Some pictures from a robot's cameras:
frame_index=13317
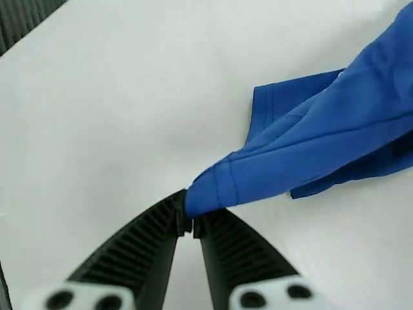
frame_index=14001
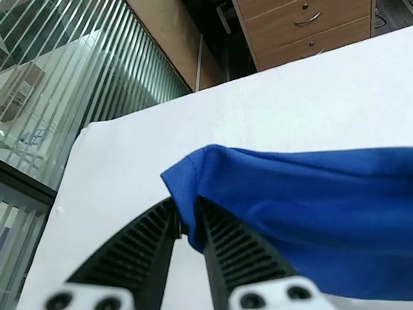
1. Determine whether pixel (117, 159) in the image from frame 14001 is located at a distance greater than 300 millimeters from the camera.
Yep
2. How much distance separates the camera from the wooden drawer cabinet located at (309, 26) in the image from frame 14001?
1197 millimeters
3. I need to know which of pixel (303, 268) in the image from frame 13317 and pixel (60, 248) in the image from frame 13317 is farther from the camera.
Pixel (60, 248) in the image from frame 13317
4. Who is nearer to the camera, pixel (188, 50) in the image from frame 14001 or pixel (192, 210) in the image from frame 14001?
Pixel (192, 210) in the image from frame 14001
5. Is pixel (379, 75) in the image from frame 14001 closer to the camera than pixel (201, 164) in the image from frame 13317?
Nope
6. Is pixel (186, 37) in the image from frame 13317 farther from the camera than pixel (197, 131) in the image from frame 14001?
Nope
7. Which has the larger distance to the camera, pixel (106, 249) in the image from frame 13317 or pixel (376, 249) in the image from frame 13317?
Pixel (376, 249) in the image from frame 13317
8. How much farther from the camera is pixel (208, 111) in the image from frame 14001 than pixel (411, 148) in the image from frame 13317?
327 millimeters
